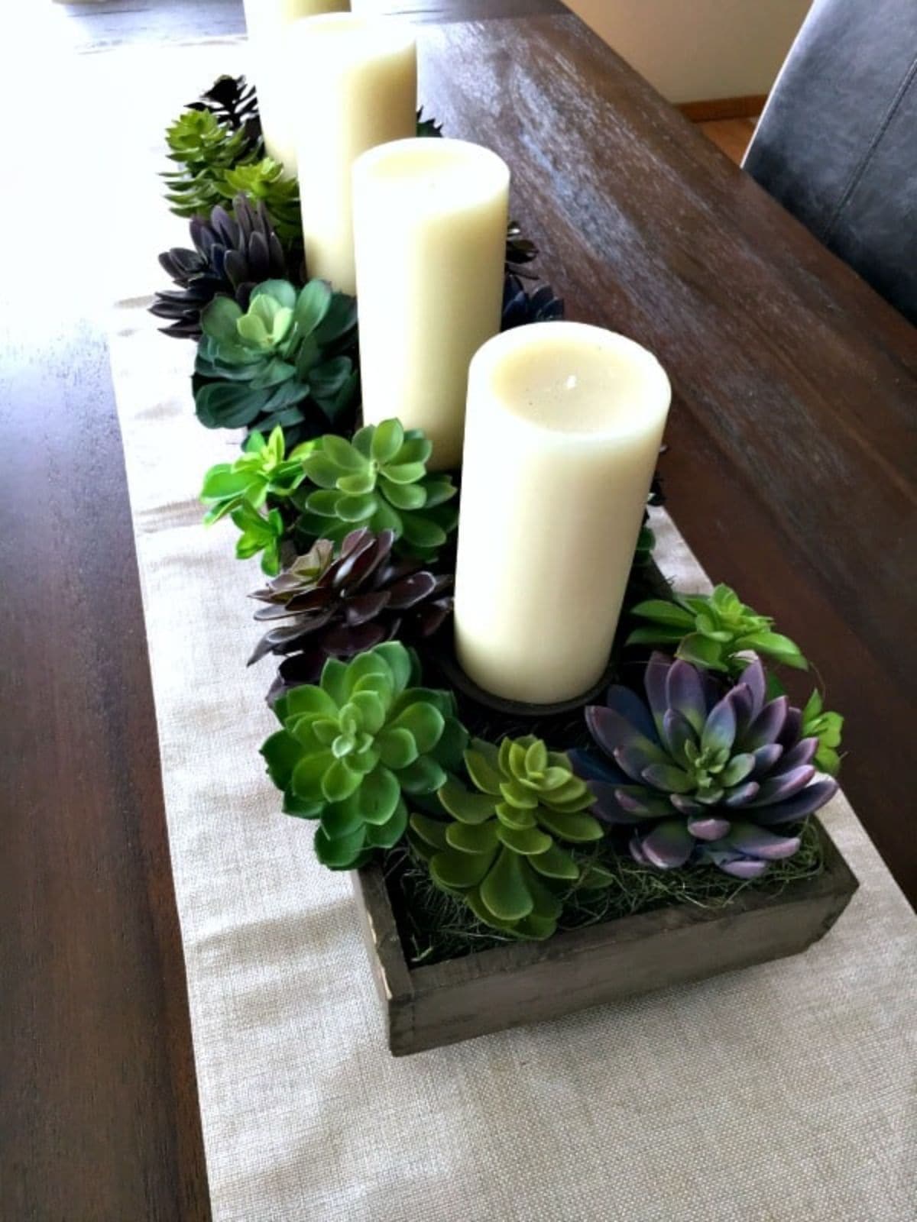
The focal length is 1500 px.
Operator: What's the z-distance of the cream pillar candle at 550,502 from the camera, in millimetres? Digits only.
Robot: 545
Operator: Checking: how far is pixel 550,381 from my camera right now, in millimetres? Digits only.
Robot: 545
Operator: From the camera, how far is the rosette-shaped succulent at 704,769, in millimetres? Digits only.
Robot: 576
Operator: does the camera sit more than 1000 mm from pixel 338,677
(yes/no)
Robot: No
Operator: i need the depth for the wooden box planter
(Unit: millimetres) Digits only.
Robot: 575
